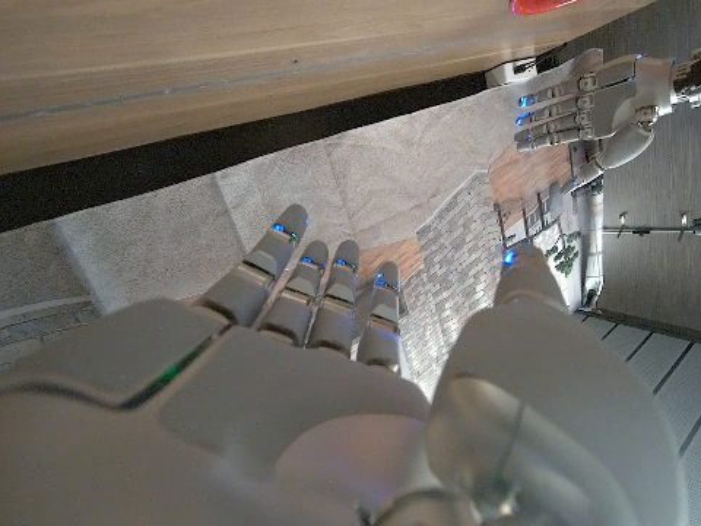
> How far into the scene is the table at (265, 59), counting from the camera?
Roughly 384 millimetres.
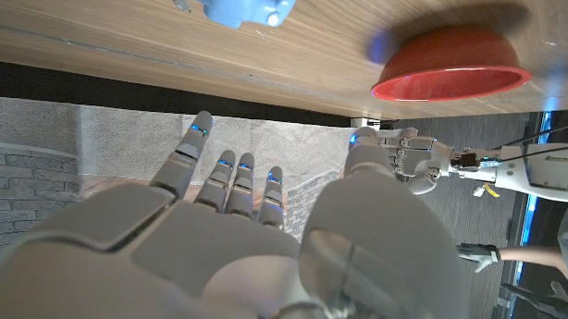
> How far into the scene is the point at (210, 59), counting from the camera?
Roughly 373 millimetres.
